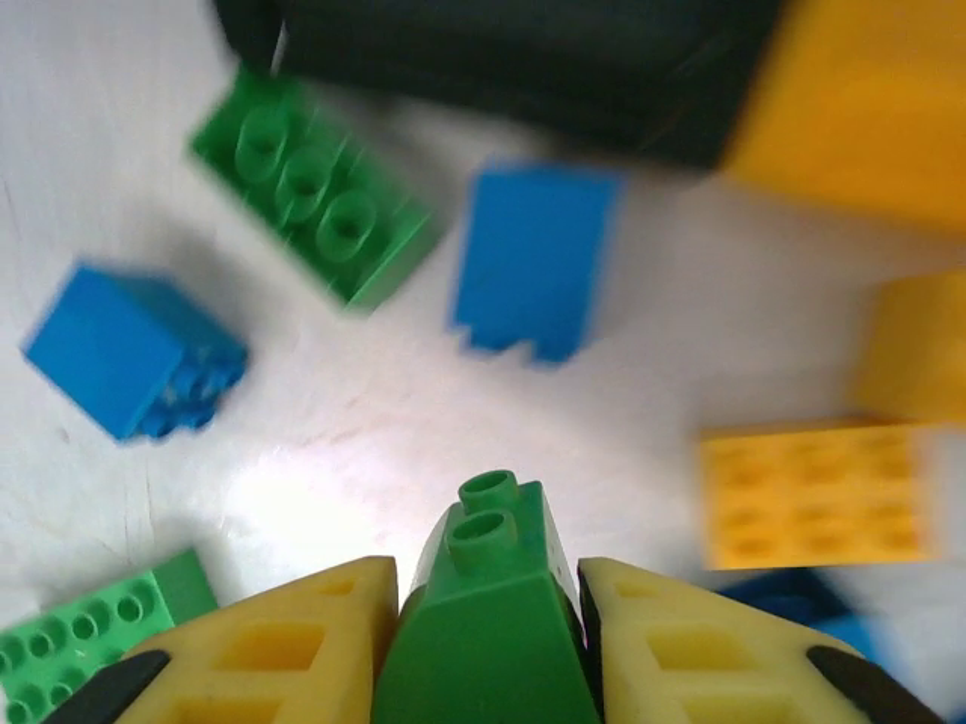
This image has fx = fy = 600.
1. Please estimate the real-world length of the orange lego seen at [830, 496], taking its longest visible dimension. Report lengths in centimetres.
Approximately 4.7 cm.
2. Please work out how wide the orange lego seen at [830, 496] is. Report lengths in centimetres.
Approximately 3.2 cm.
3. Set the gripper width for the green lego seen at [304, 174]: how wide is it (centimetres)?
Approximately 3.1 cm.
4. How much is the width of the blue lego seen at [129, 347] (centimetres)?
Approximately 5.1 cm.
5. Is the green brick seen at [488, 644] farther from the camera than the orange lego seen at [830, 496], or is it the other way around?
The orange lego.
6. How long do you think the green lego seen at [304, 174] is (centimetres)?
Approximately 6.6 cm.
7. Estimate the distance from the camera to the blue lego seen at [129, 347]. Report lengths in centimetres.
Approximately 15.2 cm.
